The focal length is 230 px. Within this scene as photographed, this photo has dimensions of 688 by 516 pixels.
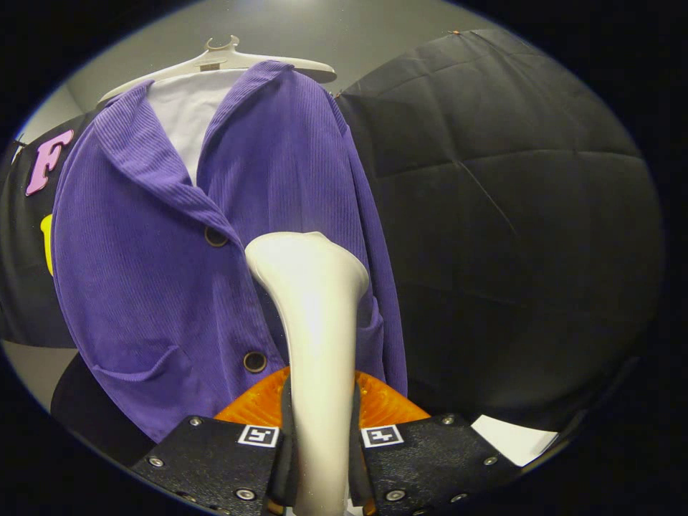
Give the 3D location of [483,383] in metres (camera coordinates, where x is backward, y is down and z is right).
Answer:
(-0.476, 0.389, 0.402)

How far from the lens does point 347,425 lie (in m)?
0.086

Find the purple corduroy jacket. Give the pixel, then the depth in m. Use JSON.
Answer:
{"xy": [142, 273], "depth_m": 0.141}

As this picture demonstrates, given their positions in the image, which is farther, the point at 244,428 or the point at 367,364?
the point at 367,364

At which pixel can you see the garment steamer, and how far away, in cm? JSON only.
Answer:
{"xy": [314, 308], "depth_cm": 12.4}

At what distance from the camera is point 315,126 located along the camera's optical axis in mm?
215

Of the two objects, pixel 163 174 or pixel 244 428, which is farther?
pixel 163 174

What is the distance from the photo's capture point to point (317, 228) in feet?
0.688

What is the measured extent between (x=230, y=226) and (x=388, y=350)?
223mm

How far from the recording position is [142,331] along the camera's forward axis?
138 mm

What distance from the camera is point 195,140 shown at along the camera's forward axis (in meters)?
0.167

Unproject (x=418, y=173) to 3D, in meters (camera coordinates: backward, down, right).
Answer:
(-0.608, -0.277, 0.217)

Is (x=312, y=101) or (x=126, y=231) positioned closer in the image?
(x=126, y=231)

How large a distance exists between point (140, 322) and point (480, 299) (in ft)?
2.053

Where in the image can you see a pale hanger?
(228, 60)

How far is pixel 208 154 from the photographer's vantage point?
0.162 meters

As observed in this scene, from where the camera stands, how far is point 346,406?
0.094m

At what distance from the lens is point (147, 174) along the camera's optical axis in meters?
0.124

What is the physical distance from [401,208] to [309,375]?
0.654 metres

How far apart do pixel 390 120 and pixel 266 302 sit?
80.0 cm
